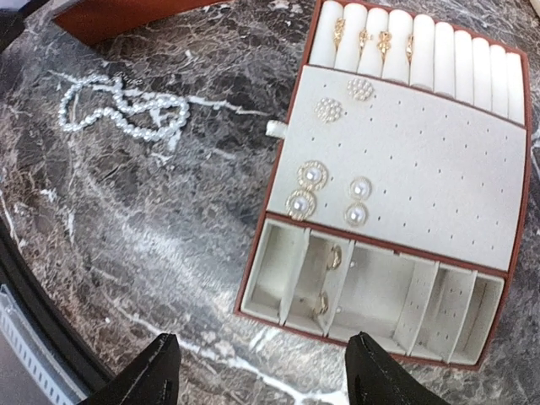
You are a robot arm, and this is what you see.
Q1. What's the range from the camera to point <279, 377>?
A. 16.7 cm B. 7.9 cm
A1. A.

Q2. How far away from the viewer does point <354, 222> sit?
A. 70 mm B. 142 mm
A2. B.

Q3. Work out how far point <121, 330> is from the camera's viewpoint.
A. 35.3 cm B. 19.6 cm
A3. B.

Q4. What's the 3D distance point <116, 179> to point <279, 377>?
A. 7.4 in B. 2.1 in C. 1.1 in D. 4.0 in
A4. A.

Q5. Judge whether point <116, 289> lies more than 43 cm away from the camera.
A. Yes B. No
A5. B.

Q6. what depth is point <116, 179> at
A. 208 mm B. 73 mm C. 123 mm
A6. A.

